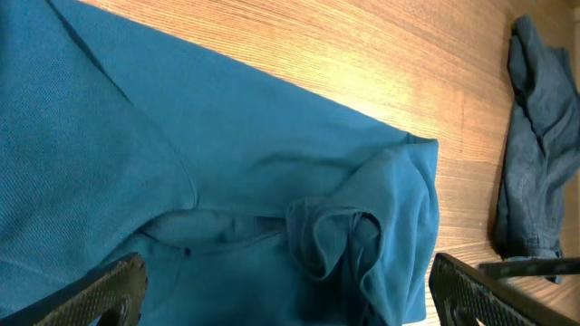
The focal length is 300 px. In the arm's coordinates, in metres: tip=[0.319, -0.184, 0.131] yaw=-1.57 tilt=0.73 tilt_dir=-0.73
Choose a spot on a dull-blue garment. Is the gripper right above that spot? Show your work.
Dull-blue garment: at (179, 161)
Spot straight below the gripper: (194, 221)
Error right in the picture ~ -0.012 m
Error up in the picture ~ 0.042 m
Picture right, in the arm's axes = (cos(yaw), sin(yaw)) = (cos(-1.57), sin(-1.57)) = (0.001, -1.000)
Picture up, in the arm's axes = (-sin(yaw), cos(yaw)) = (1.000, 0.001)
Move = error right * picture right + error up * picture up = -0.012 * (0.001, -1.000) + 0.042 * (1.000, 0.001) = (0.042, 0.012) m
Goal = tip + move = (0.319, -0.184) + (0.042, 0.012) = (0.361, -0.172) m
Length of the move = sqrt(0.042**2 + 0.012**2) = 0.044 m
Lined up (within 0.02 m)? 0.044 >= 0.02, so no
